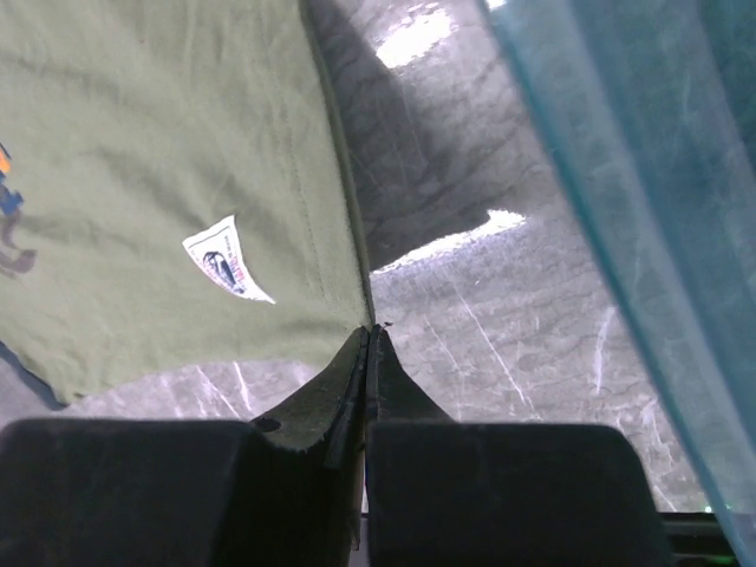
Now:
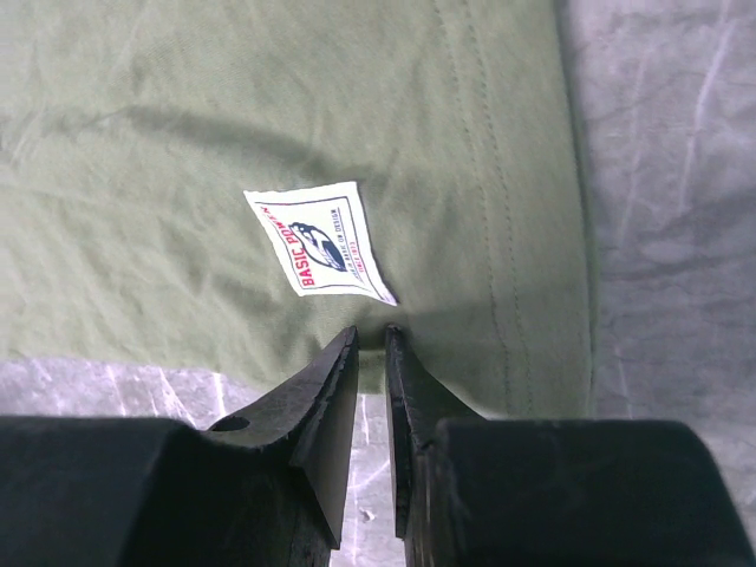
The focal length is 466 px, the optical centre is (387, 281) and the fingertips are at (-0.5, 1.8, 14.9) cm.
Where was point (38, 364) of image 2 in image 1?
[113, 394]
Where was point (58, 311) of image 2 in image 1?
[133, 337]
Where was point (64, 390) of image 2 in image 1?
[134, 409]
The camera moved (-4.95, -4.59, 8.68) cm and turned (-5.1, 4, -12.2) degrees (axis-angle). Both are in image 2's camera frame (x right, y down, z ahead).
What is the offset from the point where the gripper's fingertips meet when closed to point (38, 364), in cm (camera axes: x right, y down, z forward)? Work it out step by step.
Same point in image 1: (113, 394)
Lens distortion: small
Without the rotation = (113, 394) rotated by (5.1, -4, 12.2) degrees = (57, 290)
Shift in y = 290 - 364 = -74 px
Pixels from centre = 290 - 281 = 9 px
Depth = (focal length × move down - pixels from centre × move ahead) / shift = (466 × (-4.59) - 9 × 8.68) / (-74) = (-2138.94 - 78.12) / (-74) = -2217.06 / (-74) = 30.0 cm
Right of the camera ≈ -22.8 cm
Down from the camera ≈ 5.4 cm
Offset = (right, down, depth) - fingertips = (-22.8, 5.4, 30.0) - (-0.5, 1.8, 14.9) = (-22.3, 3.6, 15.1) cm
Between the fingers? no
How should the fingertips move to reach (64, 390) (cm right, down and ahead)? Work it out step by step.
Same point in image 1: (134, 409)
Lens distortion: small
Without the rotation = (134, 409) rotated by (5.1, -4, 12.2) degrees = (77, 309)
Shift in y = 309 - 390 = -81 px
Pixels from centre = 309 - 281 = 28 px
Depth = (focal length × move down - pixels from centre × move ahead) / shift = (466 × (-4.59) - 28 × 8.68) / (-81) = (-2138.94 - 243.04) / (-81) = -2381.98 / (-81) = 29.4 cm
Right of the camera ≈ -20.7 cm
Down from the camera ≈ 7.0 cm
Offset = (right, down, depth) - fingertips = (-20.7, 7.0, 29.4) - (-0.5, 1.8, 14.9) = (-20.2, 5.2, 14.5) cm
Between the fingers? no
